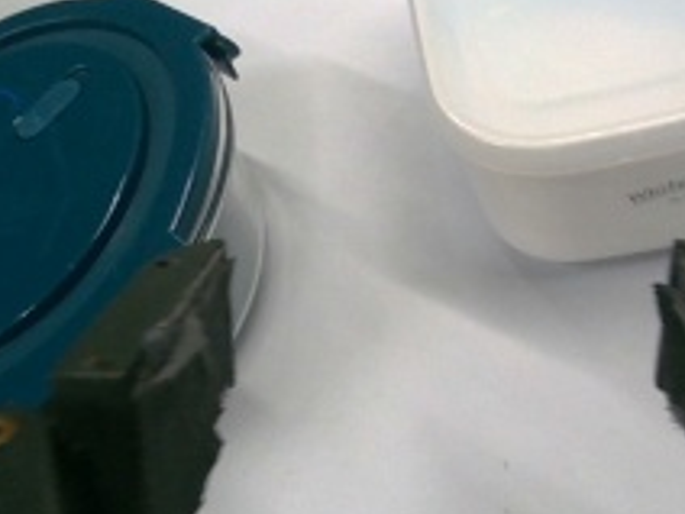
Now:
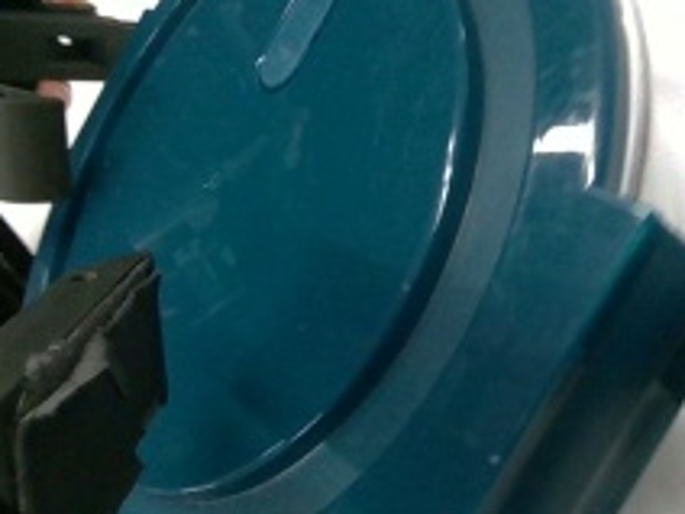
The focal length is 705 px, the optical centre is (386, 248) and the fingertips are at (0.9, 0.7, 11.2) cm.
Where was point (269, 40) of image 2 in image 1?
[26, 108]
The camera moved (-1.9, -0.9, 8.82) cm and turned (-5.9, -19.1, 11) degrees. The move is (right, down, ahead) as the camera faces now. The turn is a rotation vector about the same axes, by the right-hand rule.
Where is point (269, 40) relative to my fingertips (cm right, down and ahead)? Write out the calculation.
Match in image 1: (26, 108)
Lens distortion: small
Without the rotation = (26, 108) rotated by (5.9, 19.1, -11) degrees = (258, 94)
Disparity in y = 94 − 40 = 54 px
Pixels from centre = 94 − 248 = -154 px
Depth = (focal length × move down − pixels from centre × move ahead) / disparity = (705 × (-0.9) − (-154) × 8.82) / 54 = (-634.5 − (-1358.28)) / 54 = 723.78 / 54 = 13.4 cm
Right of the camera = (x − centre x) × depth / focal length = (269 − 386) × 13.4 / 705 = -2.2 cm
Down from the camera = (y − centre y) × depth / focal length = (40 − 248) × 13.4 / 705 = -4.0 cm
Offset = (right, down, depth) − fingertips = (-2.2, -4.0, 13.4) − (0.9, 0.7, 11.2) = (-3.1, -4.7, 2.2) cm
If I closed now, would that point be between the fingertips? no
